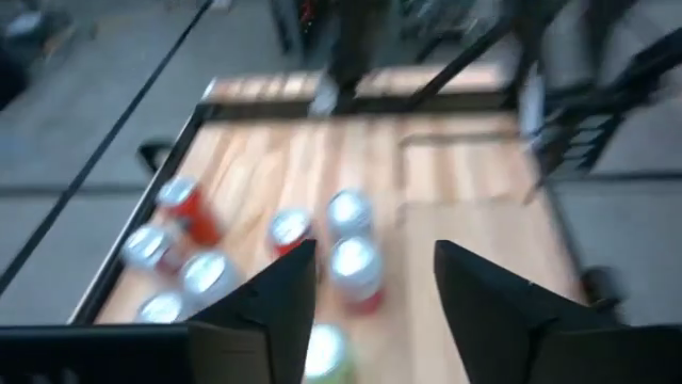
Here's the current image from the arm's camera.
(1) Because of the silver can at (211,277), which side of the frame is the safe lane, left or right?
A. left
B. right
Solution: B
(2) If someone blew on the silver-topped can at (150,251) from the side facing away from the middle of the photo, which way would it drift in the image, right or left?
A. right
B. left
Solution: A
